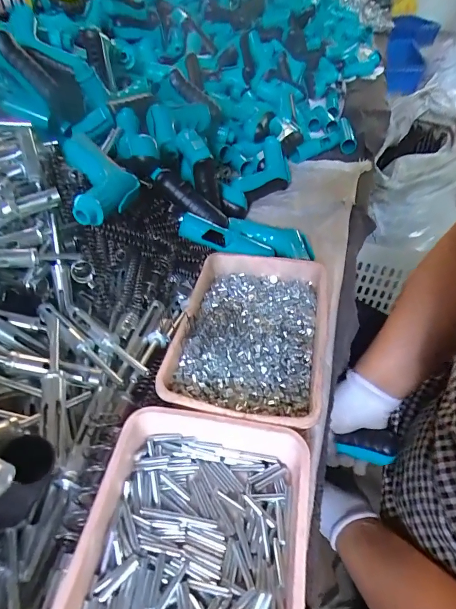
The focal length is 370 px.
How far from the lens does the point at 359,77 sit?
941 mm

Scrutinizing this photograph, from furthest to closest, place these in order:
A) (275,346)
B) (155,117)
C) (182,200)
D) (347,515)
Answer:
1. (155,117)
2. (182,200)
3. (347,515)
4. (275,346)

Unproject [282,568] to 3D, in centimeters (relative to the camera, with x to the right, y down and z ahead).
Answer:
(3.5, 17.1, 23.7)

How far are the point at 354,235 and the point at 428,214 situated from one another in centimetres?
51.8

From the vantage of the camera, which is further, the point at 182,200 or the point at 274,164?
the point at 274,164

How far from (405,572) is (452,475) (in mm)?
110

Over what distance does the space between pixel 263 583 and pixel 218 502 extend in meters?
0.06

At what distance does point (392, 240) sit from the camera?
94.3 cm

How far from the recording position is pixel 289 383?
332 mm

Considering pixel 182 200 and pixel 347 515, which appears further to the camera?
pixel 182 200

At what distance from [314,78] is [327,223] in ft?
2.22

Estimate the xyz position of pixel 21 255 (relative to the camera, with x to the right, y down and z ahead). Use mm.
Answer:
(-205, -48, 363)

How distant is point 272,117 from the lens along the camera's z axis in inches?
28.14

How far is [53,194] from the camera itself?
39.9 centimetres

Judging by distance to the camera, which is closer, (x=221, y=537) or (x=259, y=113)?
(x=221, y=537)

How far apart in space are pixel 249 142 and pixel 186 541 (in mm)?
638

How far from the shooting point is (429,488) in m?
0.36

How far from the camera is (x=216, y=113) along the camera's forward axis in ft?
2.00

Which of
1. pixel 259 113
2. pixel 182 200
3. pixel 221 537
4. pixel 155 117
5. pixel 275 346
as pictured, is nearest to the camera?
pixel 221 537

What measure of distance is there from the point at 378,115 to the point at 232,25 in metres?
0.51

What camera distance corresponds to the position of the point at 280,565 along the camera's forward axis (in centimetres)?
23.8

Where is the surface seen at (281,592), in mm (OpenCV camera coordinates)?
(33, 180, 228)

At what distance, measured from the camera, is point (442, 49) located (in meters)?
1.93
